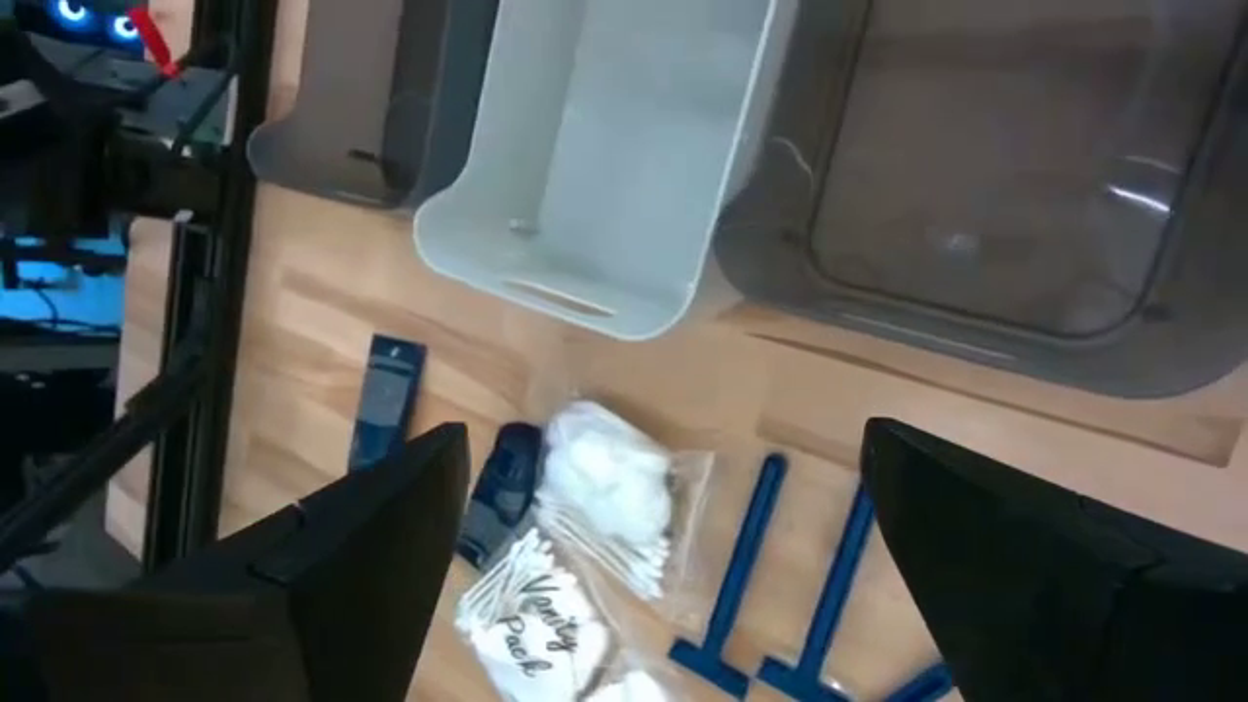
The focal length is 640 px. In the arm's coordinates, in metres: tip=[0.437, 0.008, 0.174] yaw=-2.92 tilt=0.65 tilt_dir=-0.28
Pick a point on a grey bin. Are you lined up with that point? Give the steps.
Grey bin: at (985, 213)
Spot straight below the gripper: (889, 371)
Error right in the picture ≈ 0.031 m
Error up in the picture ≈ 0.062 m
Picture right, in the arm's axes = (cos(yaw), sin(yaw)) = (cos(-2.92), sin(-2.92)) = (-0.976, -0.220)
Picture up, in the arm's axes = (-sin(yaw), cos(yaw)) = (0.220, -0.976)
Move = error right × picture right + error up × picture up = 0.031 × (-0.976, -0.220) + 0.062 × (0.220, -0.976) = (-0.017, -0.067) m
Goal = tip + move = (0.437, 0.008) + (-0.017, -0.067) = (0.420, -0.059) m
Length of the move = √((-0.017)² + (-0.067)²) = 0.069 m
Lined up (within 0.02 m)? 0.069 ≥ 0.02, so no
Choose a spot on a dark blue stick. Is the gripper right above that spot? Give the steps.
Dark blue stick: at (695, 656)
Spot straight below the gripper: (889, 371)
Error right in the picture ≈ -0.081 m
Error up in the picture ≈ -0.140 m
Picture right, in the arm's axes = (cos(yaw), sin(yaw)) = (cos(-2.92), sin(-2.92)) = (-0.976, -0.220)
Picture up, in the arm's axes = (-sin(yaw), cos(yaw)) = (0.220, -0.976)
Move = error right × picture right + error up × picture up = -0.081 × (-0.976, -0.220) + (-0.140) × (0.220, -0.976) = (0.048, 0.154) m
Goal = tip + move = (0.437, 0.008) + (0.048, 0.154) = (0.485, 0.162) m
Length of the move = √(0.048² + 0.154²) = 0.161 m
Lined up (within 0.02 m)? 0.161 ≥ 0.02, so no
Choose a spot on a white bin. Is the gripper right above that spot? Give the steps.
White bin: at (630, 80)
Spot straight below the gripper: (889, 371)
Error right in the picture ≈ -0.121 m
Error up in the picture ≈ 0.135 m
Picture right, in the arm's axes = (cos(yaw), sin(yaw)) = (cos(-2.92), sin(-2.92)) = (-0.976, -0.220)
Picture up, in the arm's axes = (-sin(yaw), cos(yaw)) = (0.220, -0.976)
Move = error right × picture right + error up × picture up = -0.121 × (-0.976, -0.220) + 0.135 × (0.220, -0.976) = (0.148, -0.105) m
Goal = tip + move = (0.437, 0.008) + (0.148, -0.105) = (0.585, -0.097) m
Length of the move = √(0.148² + (-0.105)²) = 0.181 m
Lined up (within 0.02 m)? 0.181 ≥ 0.02, so no
